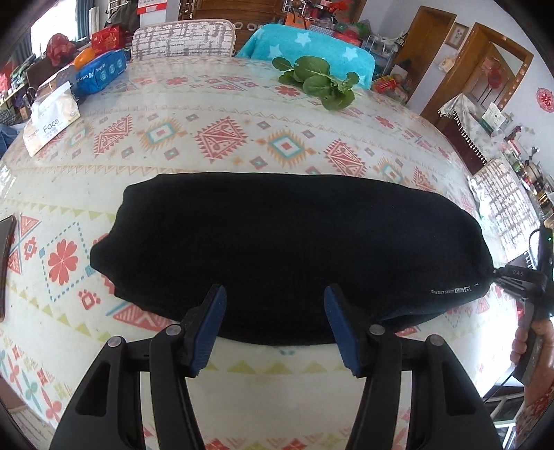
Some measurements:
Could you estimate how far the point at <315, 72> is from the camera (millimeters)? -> 364 millimeters
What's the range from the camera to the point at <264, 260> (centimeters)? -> 17.6 centimeters
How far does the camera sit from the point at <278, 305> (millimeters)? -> 163 millimeters
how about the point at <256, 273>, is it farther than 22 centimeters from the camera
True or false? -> False
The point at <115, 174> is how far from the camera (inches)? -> 8.0 inches
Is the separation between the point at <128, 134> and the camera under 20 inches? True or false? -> True
